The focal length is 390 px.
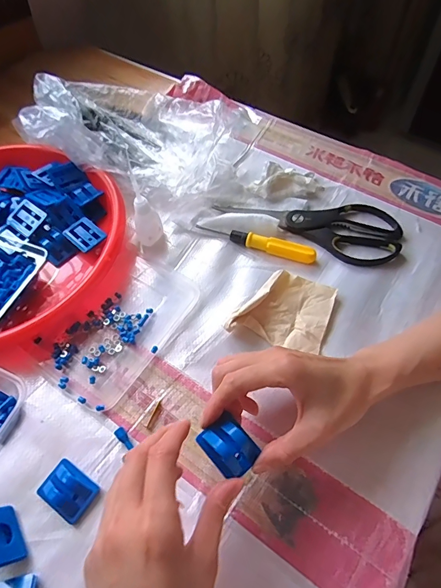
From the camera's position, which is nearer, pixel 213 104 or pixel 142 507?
pixel 142 507

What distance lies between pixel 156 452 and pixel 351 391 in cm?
15.8

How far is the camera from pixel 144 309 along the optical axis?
16.72 inches

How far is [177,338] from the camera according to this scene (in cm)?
41.1

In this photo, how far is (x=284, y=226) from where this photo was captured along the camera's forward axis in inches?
18.71

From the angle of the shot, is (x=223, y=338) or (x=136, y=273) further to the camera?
(x=136, y=273)

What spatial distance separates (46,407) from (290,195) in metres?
0.374

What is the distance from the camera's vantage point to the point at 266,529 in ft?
1.040

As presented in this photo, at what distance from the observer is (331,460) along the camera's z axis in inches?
13.40

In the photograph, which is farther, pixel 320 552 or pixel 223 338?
pixel 223 338

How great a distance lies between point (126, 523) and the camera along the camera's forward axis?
0.743 feet

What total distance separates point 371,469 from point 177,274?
0.902 feet

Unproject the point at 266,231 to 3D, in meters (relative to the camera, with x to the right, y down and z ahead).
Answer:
(0.054, -0.074, 0.465)

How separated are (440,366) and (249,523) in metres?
0.210

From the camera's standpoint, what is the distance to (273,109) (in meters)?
1.506

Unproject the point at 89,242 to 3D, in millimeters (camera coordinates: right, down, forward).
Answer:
(-154, -60, 463)

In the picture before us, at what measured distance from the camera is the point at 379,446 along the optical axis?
1.150 ft

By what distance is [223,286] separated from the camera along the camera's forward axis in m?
0.443

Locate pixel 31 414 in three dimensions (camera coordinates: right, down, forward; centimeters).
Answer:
(-18.1, 11.5, 37.6)

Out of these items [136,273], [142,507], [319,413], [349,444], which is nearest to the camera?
[142,507]

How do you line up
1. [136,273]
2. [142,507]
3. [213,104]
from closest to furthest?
[142,507] → [136,273] → [213,104]

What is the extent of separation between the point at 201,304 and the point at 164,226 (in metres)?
0.127

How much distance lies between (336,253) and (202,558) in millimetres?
332
